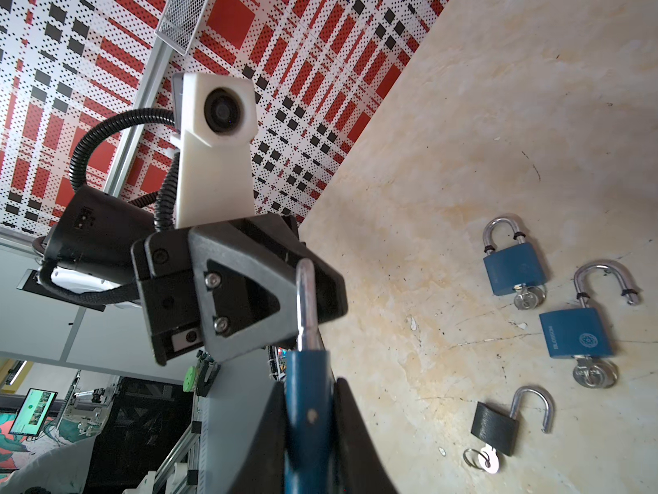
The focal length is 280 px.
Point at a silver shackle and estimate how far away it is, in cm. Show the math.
Location: (305, 299)
Edge pixels: (308, 259), (311, 349)
Apparent span = √((311 − 308)² + (349 − 259)²) = 90 px
True span ≈ 2.8 cm
Distance = focal length × true span / apparent span = 280 × 2.8 / 90 = 8.7 cm
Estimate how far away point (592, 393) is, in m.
0.212
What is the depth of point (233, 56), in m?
0.568
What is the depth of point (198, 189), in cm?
15.6
